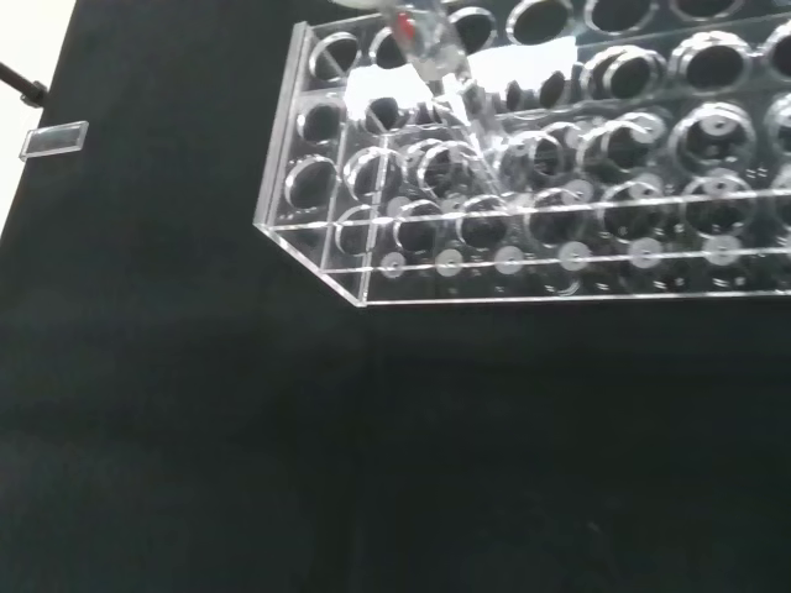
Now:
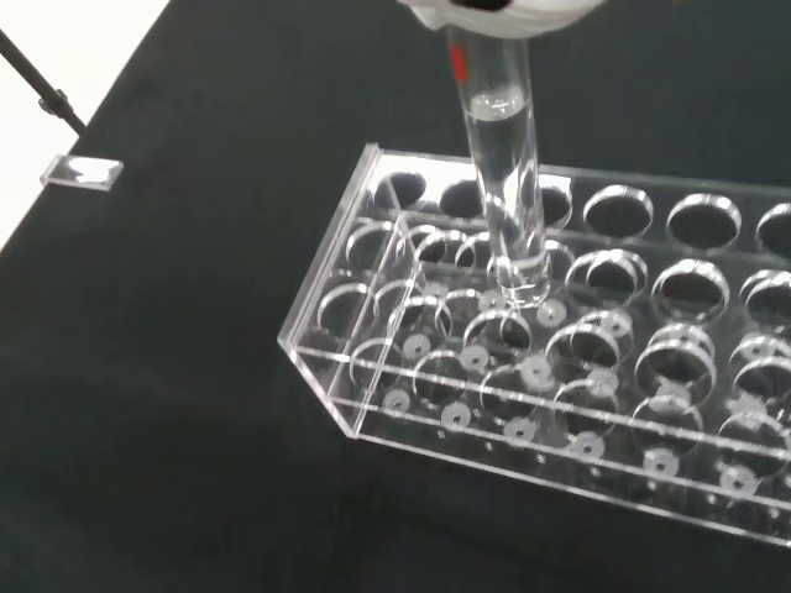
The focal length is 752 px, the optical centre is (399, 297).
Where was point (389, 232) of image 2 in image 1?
[339, 101]
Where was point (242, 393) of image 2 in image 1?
[253, 297]
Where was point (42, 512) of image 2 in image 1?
[106, 447]
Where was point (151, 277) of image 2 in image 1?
[143, 217]
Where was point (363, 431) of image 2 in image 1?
[370, 298]
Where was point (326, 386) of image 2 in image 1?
[318, 260]
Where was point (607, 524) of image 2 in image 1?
[608, 317]
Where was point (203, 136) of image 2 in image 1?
[154, 72]
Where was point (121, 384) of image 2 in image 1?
[144, 320]
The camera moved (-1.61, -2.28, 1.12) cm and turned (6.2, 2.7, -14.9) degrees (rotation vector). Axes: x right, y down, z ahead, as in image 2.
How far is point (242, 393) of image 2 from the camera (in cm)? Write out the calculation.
Same point in image 1: (253, 297)
Lens distortion: small
Corrected for the turn = (253, 297) rotated by (-6.2, -2.7, 14.9) degrees = (210, 335)
Parallax in y = 335 − 393 = -58 px
Pixels from centre = 335 − 297 = 38 px
Depth = (focal length × move down − pixels from centre × move ahead) / parallax = (752 × (-2.28) − 38 × 1.12) / (-58) = (-1714.56 − 42.56) / (-58) = -1757.12 / (-58) = 30.3 cm
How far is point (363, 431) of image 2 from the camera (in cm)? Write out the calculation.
Same point in image 1: (370, 298)
Lens distortion: small
Corrected for the turn = (370, 298) rotated by (-6.2, -2.7, 14.9) degrees = (325, 367)
Parallax in y = 367 − 431 = -64 px
Pixels from centre = 367 − 297 = 70 px
Depth = (focal length × move down − pixels from centre × move ahead) / parallax = (752 × (-2.28) − 70 × 1.12) / (-64) = (-1714.56 − 78.4) / (-64) = -1792.96 / (-64) = 28.0 cm
